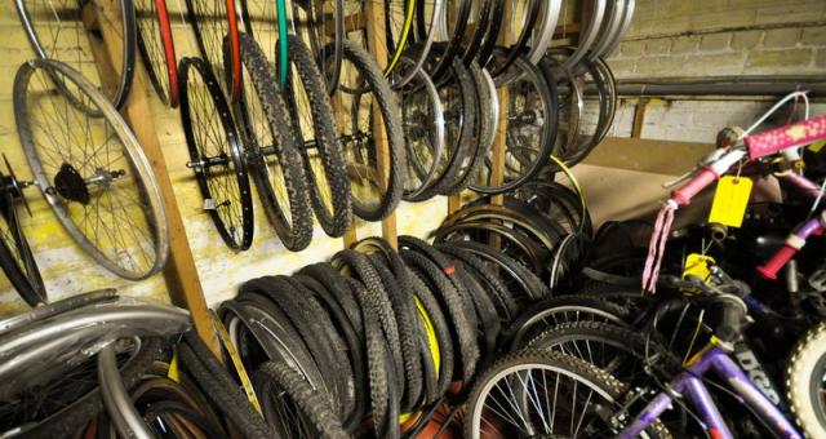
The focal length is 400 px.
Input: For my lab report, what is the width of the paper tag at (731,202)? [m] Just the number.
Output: 0.078
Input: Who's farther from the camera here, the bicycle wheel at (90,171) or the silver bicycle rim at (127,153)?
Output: bicycle wheel
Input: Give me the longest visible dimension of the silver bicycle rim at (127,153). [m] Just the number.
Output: 0.577
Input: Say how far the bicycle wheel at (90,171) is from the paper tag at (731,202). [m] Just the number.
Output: 1.770
